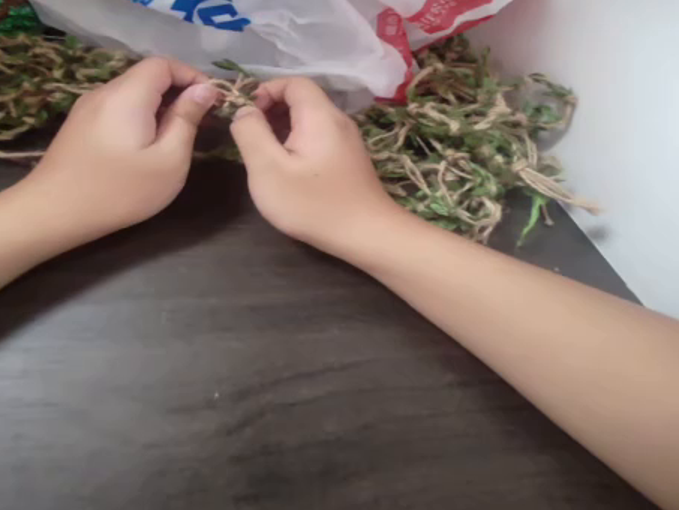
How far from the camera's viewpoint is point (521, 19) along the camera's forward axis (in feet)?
0.981

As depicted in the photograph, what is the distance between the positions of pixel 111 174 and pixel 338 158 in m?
0.105

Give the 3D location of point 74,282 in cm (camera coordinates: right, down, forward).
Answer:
(-13.2, 1.7, 25.1)

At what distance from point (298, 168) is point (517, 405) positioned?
0.581ft

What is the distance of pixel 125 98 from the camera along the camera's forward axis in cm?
20.1

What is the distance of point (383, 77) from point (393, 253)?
15.1 cm

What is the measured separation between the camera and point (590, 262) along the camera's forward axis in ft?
1.033

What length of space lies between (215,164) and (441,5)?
18.4cm

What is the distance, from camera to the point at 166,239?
0.268 meters

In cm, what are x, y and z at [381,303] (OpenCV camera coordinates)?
(2.2, 3.1, 27.1)

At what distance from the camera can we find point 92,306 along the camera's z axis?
24.6cm

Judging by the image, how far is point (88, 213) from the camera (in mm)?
214

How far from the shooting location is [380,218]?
0.231 metres

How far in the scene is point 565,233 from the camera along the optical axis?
1.053ft

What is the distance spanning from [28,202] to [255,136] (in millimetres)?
107

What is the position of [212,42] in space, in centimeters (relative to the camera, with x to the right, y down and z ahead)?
(-8.3, -17.8, 27.3)

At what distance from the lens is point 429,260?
23.2 cm
